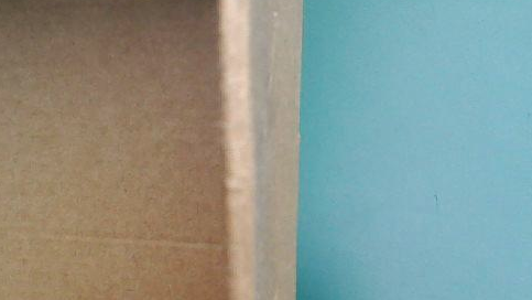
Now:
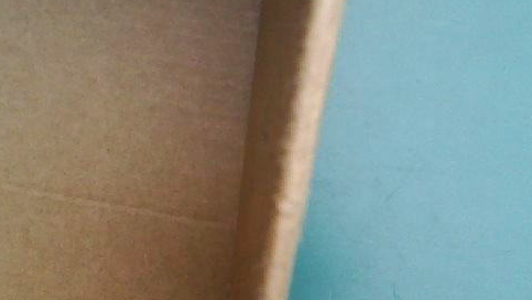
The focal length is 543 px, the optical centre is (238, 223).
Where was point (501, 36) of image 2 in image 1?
[356, 215]
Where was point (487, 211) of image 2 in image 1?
out of view
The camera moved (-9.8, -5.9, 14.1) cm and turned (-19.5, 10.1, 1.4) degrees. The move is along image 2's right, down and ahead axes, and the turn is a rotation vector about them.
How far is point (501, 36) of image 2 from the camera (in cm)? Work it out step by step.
Same point in image 1: (356, 215)
Lens distortion: small
Without the rotation = (356, 215) rotated by (19.5, -10.1, -1.4) degrees = (259, 22)
Parallax in x = 259 - 501 = -242 px
Pixels from centre = 259 - 238 = 21 px
Depth = (focal length × move right - pixels from centre × move ahead) / parallax = (543 × (-9.8) - 21 × 14.1) / (-242) = (-5321.4 - 296.1) / (-242) = -5617.5 / (-242) = 23.2 cm
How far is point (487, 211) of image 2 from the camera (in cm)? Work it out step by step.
Same point in image 1: out of view, so can't triangulate
Depth ≈ 23.9 cm
